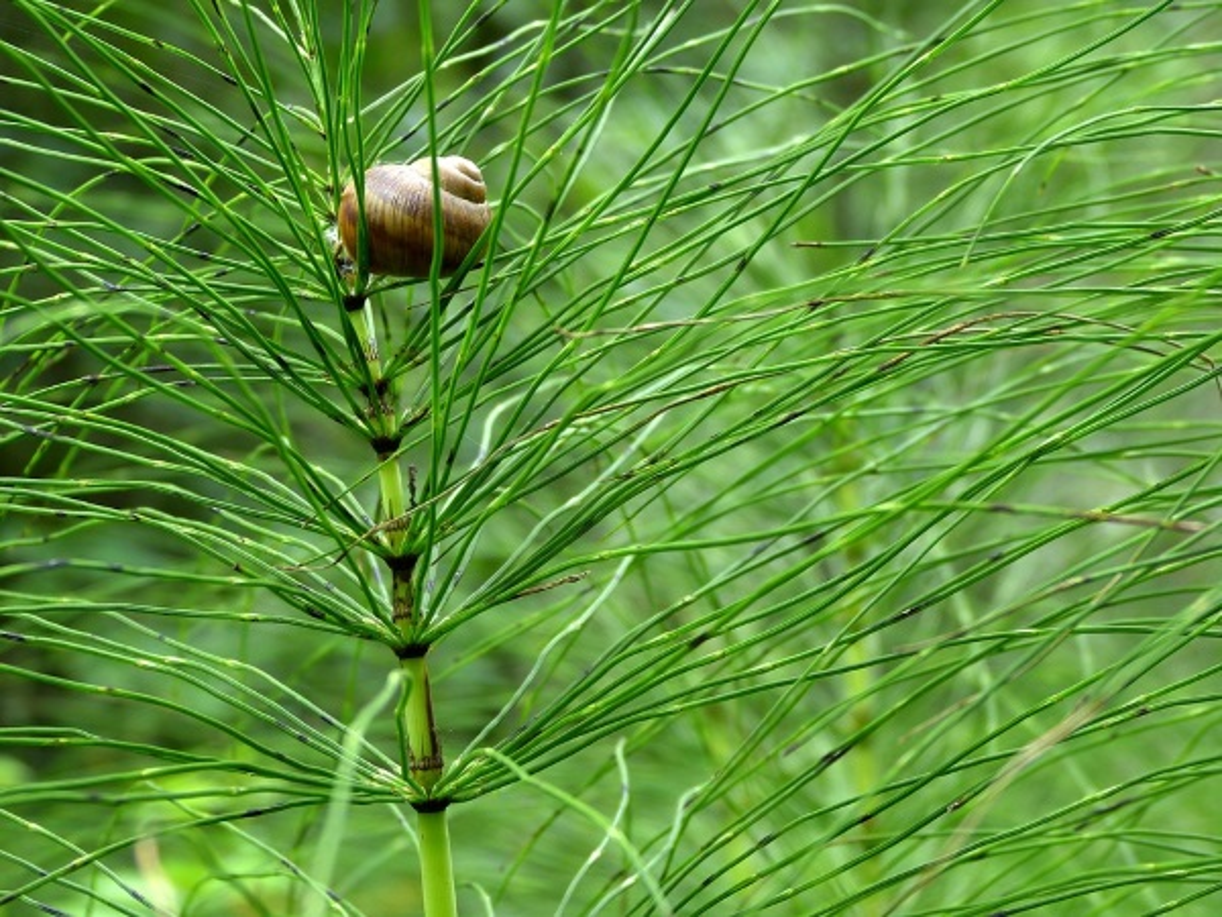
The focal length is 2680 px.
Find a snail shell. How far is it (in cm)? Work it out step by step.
Position in the image: (416, 217)
Endpoints: (341, 235), (485, 196)
Apparent size = sqrt((485 - 341)^2 + (235 - 196)^2) = 149 px
Real size: about 3.8 cm
Distance = focal length * real size / apparent size = 2680 * 3.8 / 149 = 68.3 cm
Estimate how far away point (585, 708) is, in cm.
68.0
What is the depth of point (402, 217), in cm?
67.5
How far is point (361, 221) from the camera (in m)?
0.67
